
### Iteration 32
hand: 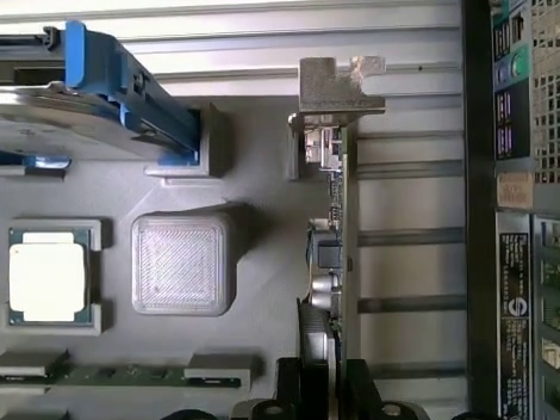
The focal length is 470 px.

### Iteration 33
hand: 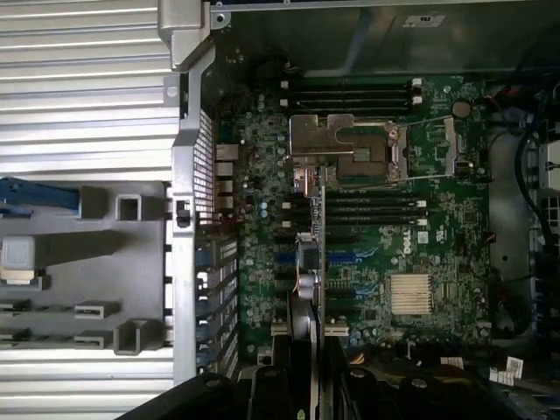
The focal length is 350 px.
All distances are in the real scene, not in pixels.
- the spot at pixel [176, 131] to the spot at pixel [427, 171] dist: 301 mm
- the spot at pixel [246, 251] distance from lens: 400 mm
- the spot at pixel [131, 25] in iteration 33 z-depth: 424 mm
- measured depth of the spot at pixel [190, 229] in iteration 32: 125 mm
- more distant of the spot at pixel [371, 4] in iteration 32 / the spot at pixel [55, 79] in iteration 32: The spot at pixel [371, 4] in iteration 32
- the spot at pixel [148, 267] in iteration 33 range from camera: 415 mm
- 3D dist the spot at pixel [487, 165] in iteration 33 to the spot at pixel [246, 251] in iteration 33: 293 mm
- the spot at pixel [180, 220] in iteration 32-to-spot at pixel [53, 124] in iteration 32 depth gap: 22 mm
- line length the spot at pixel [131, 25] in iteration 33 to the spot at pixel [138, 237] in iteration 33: 264 mm
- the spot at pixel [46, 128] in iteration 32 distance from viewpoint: 153 mm
